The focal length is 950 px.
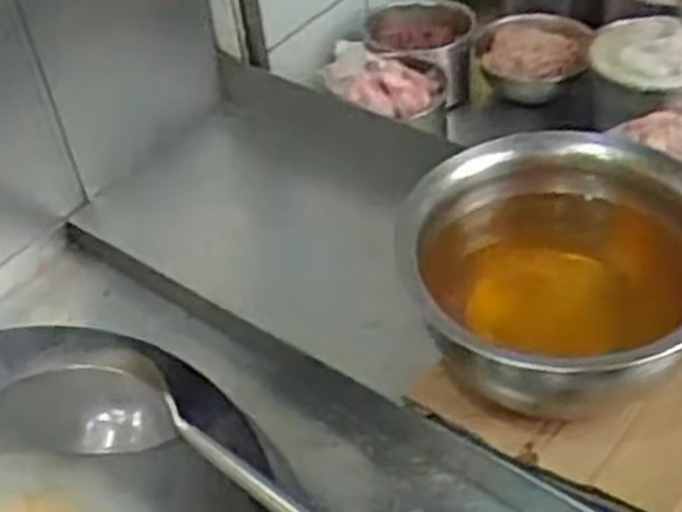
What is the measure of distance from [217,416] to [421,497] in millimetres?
280

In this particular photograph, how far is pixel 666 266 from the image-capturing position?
913 mm

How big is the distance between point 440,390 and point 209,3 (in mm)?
609

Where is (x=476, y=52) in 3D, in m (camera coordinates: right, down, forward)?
(0.184, -0.276, 1.293)

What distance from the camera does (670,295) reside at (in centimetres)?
92.3

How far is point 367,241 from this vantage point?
1186mm

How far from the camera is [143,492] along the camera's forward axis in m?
0.76

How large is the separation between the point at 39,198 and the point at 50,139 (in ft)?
0.24

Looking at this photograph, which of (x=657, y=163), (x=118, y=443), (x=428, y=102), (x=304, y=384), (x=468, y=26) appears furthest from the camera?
(x=468, y=26)

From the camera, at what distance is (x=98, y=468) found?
787 millimetres

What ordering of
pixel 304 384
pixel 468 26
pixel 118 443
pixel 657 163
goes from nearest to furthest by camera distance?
pixel 118 443 < pixel 657 163 < pixel 304 384 < pixel 468 26

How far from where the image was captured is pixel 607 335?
37.16 inches

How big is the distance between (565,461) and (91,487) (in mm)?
405

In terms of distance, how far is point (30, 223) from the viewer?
1.16 meters

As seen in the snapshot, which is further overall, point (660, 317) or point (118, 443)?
point (660, 317)

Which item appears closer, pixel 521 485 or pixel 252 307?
pixel 521 485

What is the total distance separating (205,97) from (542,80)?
0.45 meters

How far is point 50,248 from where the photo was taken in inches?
44.72

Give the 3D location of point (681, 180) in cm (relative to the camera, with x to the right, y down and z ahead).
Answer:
(31.3, -6.9, 87.5)

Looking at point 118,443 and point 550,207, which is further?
point 550,207

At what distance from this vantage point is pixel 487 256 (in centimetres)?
97.1

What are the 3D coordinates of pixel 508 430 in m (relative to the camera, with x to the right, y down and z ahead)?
(0.152, 0.158, 0.863)

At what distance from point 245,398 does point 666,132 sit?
0.54m
